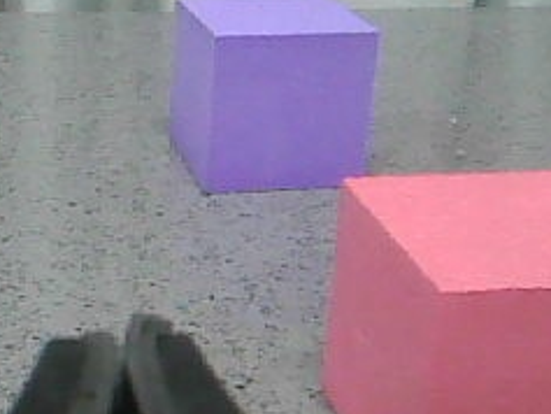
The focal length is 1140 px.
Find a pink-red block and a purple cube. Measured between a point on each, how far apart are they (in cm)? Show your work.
Pink-red block: pixel (519, 331), depth ≈ 22.8 cm
Purple cube: pixel (270, 87), depth ≈ 40.1 cm
Difference across the image ≈ 6.3 cm
Depth difference = 40.1 − 22.8 = 17.3 cm
Distance = √(difference across the image² + depth difference²) = √(6.3² + 17.3²) = 18.4 cm
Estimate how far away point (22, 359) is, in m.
0.305
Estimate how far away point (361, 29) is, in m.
0.404
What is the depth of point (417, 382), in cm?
23.6
